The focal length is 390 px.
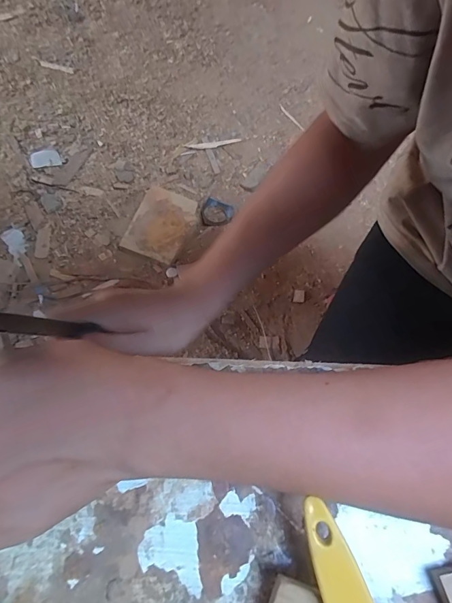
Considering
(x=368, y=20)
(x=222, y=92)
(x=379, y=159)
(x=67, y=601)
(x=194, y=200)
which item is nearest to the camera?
(x=67, y=601)

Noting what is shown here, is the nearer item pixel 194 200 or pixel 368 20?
pixel 368 20

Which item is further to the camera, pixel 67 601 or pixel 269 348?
pixel 269 348

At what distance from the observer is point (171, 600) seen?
7.66 inches

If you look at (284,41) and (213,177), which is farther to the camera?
(284,41)

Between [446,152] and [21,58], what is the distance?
1.663 m

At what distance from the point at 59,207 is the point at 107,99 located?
45.8 cm

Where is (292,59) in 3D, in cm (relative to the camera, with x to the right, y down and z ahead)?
(24.6, -89.6, 143.2)

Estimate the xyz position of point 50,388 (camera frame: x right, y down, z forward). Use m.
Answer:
(-0.084, 0.041, 0.184)

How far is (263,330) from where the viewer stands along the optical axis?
106.6 centimetres

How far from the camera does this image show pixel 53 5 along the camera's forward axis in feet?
5.090

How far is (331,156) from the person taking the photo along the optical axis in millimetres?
388

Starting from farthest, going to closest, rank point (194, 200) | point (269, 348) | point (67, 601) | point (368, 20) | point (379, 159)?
point (194, 200)
point (269, 348)
point (379, 159)
point (368, 20)
point (67, 601)

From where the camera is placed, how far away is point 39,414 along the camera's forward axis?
181 millimetres

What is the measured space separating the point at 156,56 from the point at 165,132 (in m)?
0.365

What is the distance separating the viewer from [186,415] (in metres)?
0.172

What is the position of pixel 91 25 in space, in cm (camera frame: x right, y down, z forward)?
(-52.1, -106.9, 149.7)

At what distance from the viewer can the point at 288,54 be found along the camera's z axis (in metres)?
1.449

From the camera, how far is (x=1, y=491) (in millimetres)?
181

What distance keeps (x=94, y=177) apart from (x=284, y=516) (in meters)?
1.191

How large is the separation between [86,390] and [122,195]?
3.552 feet

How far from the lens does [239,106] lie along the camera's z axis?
1.335 m

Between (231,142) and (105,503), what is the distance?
1.224 m
